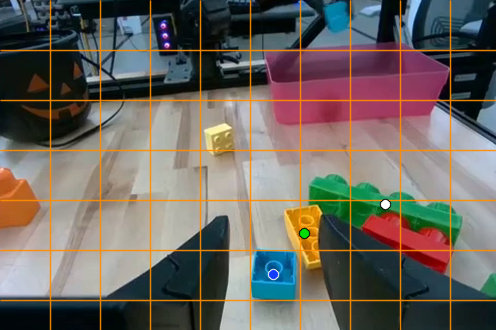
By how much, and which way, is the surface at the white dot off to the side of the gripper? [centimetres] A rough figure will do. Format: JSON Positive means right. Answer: {"right_cm": 11}
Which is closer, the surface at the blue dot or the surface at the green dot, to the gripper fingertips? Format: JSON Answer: {"answer": "surface at the blue dot"}
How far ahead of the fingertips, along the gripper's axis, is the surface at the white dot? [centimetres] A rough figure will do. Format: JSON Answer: {"answer_cm": 15}
